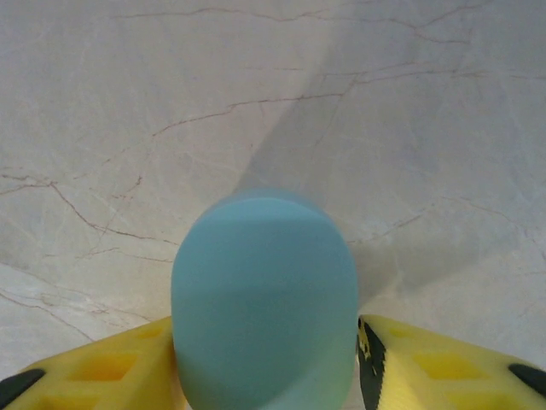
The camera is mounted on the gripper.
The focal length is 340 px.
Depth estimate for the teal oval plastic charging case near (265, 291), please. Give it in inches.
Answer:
Approximately 2.7 in.
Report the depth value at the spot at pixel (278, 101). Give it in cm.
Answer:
Depth: 8.6 cm.
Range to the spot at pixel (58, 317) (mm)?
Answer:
98 mm from the camera.
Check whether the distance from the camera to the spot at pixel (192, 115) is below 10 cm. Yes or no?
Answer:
Yes.
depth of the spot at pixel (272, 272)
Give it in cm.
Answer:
Roughly 6.9 cm from the viewpoint.
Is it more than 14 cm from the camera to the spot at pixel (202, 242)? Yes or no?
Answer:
No.
